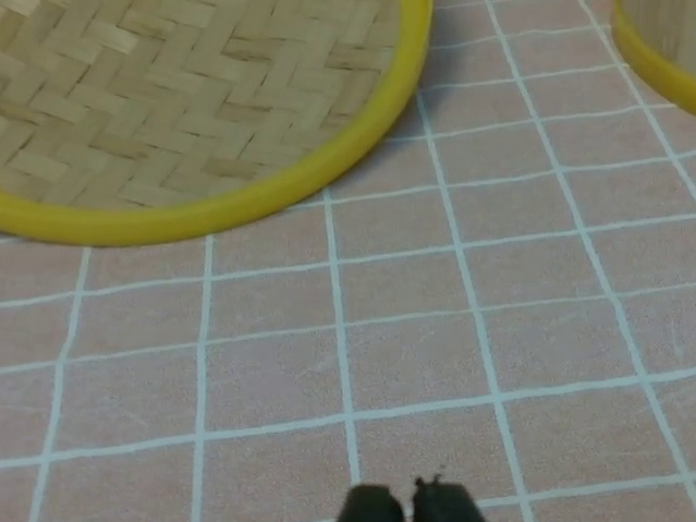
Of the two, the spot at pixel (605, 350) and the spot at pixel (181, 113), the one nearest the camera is the spot at pixel (605, 350).
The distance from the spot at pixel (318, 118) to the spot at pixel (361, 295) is 10.5 centimetres.
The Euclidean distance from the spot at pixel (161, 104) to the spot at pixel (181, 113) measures 1.2 centimetres.
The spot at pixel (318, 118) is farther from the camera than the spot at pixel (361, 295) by 7.2 centimetres.
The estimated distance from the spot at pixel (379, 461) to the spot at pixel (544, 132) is 18.9 centimetres.
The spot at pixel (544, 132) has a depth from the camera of 42.3 centimetres.
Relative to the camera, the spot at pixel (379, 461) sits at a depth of 29.4 centimetres.
